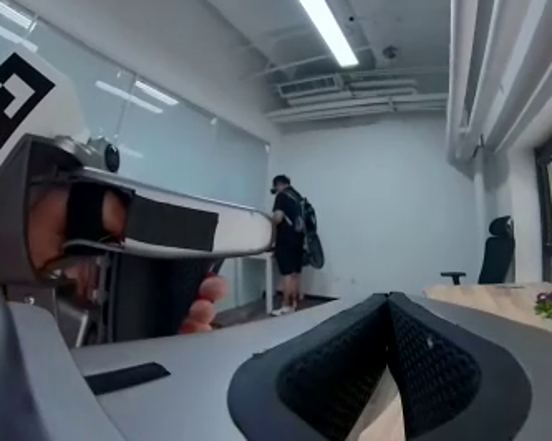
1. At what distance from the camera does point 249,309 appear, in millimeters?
3479 millimeters
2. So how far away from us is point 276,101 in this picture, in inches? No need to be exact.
159 inches
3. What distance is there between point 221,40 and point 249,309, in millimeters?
3476 millimeters
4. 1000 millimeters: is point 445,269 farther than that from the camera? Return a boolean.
True
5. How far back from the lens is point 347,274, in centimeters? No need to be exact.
344 centimeters
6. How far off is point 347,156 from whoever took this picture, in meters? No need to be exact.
3.48 meters
